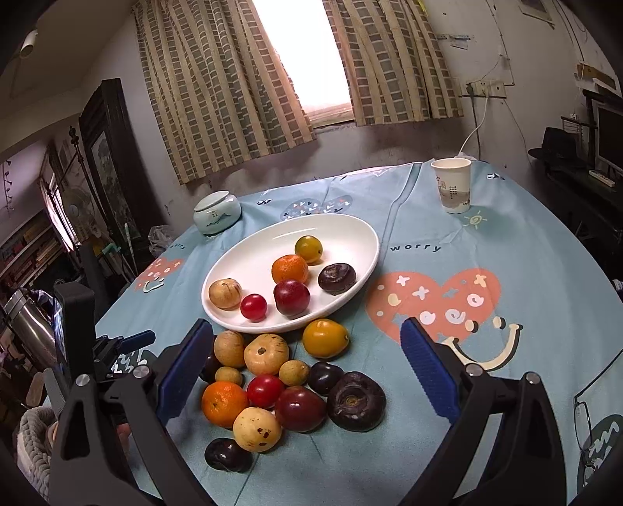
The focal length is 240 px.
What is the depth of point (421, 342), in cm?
8.9
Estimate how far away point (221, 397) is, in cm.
16.6
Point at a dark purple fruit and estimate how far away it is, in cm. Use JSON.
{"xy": [355, 403], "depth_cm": 15.0}
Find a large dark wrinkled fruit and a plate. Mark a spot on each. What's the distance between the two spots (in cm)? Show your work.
Large dark wrinkled fruit: at (336, 278), depth ~ 26.9 cm
Plate: at (349, 241), depth ~ 35.5 cm
Difference in the image plane ~ 5.5 cm
Depth difference = 35.5 - 26.9 = 8.6 cm
Straight-line distance = sqrt(difference in the image plane**2 + depth difference**2) = sqrt(5.5**2 + 8.6**2) = 10.2 cm
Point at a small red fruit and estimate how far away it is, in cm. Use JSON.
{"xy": [264, 389], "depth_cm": 18.0}
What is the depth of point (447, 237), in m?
0.303
